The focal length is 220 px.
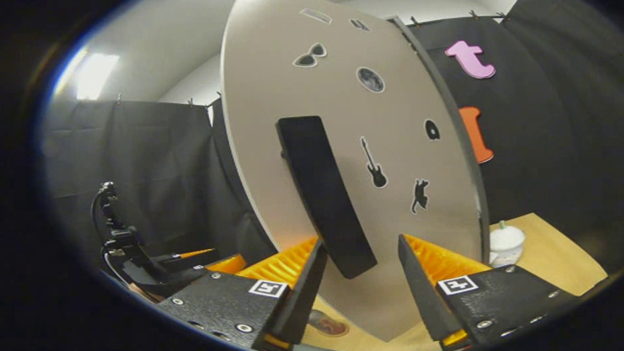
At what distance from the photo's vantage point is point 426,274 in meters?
0.085

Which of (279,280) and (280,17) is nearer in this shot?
(279,280)

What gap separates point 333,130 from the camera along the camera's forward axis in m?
0.186

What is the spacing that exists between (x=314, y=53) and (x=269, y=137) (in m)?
0.125

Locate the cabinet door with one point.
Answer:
[396,111]

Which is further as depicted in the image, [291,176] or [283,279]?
[291,176]

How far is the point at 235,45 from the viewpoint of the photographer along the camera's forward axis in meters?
0.151

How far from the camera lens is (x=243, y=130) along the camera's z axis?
0.146 meters

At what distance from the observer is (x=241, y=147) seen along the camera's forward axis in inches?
5.65

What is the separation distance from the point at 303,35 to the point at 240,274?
0.254 meters

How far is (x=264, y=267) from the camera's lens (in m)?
0.107

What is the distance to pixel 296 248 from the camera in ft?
0.436

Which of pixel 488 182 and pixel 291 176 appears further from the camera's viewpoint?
pixel 488 182

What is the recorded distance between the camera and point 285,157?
0.157 m

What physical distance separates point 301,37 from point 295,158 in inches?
6.29

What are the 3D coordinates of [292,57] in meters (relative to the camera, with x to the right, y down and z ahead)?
(-0.025, -0.128, 0.179)

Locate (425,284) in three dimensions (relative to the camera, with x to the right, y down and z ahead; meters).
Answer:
(0.051, 0.063, 0.081)

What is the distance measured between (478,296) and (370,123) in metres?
0.200
